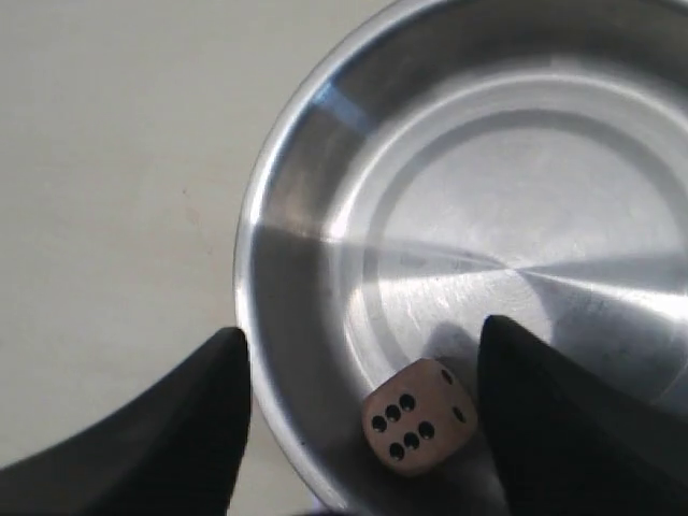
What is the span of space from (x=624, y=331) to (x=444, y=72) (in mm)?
104

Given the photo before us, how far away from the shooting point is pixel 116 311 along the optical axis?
0.879 feet

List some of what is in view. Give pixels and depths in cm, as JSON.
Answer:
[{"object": "die", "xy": [418, 417], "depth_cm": 16.5}]

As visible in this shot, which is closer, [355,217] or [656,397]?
[656,397]

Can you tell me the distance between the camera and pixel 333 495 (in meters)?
0.161

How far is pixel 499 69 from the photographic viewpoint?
18.6 cm

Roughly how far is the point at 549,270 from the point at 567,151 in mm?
41

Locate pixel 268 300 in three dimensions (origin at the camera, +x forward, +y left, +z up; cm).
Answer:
(19.2, 2.7, -2.3)

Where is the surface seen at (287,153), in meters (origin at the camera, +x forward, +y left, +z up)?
(0.181, 0.019, 0.029)

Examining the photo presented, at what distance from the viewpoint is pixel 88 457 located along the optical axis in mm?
66

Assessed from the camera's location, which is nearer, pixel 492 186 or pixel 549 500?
pixel 549 500

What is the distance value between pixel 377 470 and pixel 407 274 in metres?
0.069

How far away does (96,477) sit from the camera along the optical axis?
6.0 cm

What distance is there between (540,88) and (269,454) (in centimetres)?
17.6

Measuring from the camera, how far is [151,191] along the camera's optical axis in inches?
10.51

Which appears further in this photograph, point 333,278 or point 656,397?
point 333,278

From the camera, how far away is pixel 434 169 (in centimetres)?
20.1

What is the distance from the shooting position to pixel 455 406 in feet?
0.548
